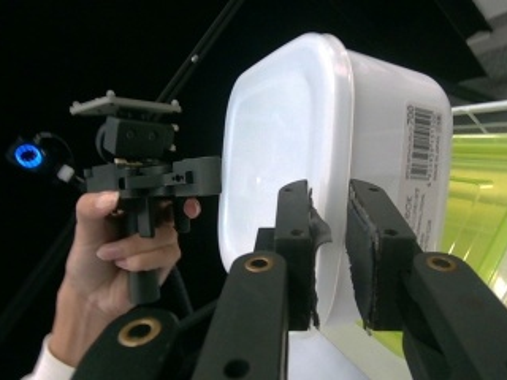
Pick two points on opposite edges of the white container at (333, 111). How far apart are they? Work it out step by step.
Physical size ≈ 12.5 cm
Opposite edges: (224, 169), (445, 190)
Size in the image = √((445 - 224)² + (190 - 169)²) = 222 px
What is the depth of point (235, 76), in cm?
117.1
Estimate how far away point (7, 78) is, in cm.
90.1
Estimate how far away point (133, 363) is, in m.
0.049
